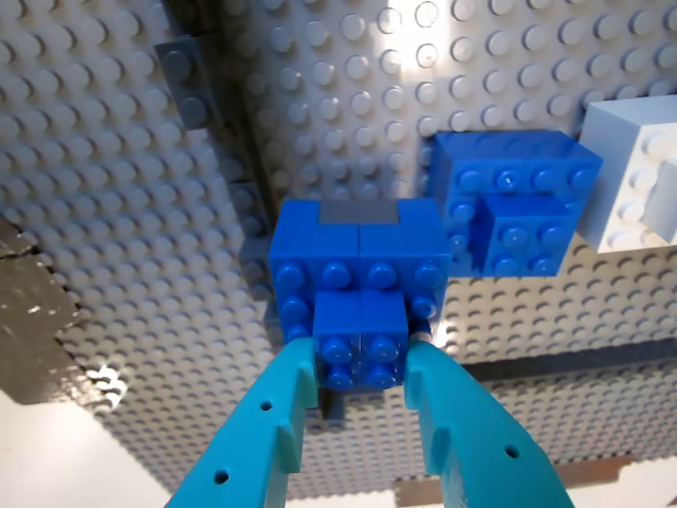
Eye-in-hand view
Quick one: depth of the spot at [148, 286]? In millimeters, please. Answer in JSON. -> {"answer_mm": 115}
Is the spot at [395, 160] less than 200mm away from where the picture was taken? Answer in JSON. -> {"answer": true}
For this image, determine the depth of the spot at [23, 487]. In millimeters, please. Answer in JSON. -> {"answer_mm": 205}
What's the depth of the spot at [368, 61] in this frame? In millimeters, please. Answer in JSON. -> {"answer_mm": 80}
